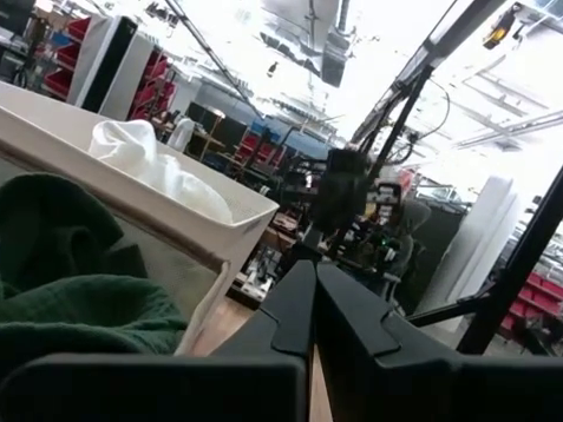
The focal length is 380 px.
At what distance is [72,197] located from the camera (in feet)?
0.752

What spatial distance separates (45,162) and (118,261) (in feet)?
0.296

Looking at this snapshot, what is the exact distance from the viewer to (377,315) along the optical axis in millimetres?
72

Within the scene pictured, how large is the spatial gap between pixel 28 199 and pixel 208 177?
0.402m

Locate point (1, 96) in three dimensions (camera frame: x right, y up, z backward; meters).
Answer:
(-0.292, 0.120, -0.396)

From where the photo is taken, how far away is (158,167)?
15.97 inches

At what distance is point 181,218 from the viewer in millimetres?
257

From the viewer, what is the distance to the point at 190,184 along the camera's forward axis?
421mm

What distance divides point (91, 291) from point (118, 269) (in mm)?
36

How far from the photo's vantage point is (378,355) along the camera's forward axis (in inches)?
2.29

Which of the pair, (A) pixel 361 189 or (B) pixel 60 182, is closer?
(B) pixel 60 182

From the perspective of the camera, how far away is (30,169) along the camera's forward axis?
10.30 inches

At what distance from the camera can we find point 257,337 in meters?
0.063

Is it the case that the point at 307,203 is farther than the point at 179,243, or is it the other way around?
the point at 307,203

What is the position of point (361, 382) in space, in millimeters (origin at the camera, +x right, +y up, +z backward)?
(13, -29, -63)

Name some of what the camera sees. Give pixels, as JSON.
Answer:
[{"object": "green clothes", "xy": [20, 282]}]

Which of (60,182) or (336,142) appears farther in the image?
(336,142)

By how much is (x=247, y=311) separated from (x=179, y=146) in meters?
0.334
